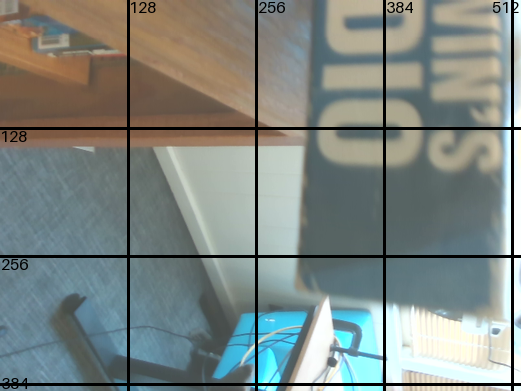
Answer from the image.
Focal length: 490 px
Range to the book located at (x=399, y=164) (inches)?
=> about 2.8 in
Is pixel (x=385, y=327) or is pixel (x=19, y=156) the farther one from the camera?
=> pixel (x=385, y=327)
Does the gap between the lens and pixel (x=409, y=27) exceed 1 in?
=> yes
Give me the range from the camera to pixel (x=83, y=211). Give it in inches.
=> about 58.2 in
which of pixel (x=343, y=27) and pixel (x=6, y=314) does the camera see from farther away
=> pixel (x=6, y=314)
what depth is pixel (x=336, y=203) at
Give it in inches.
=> about 2.9 in
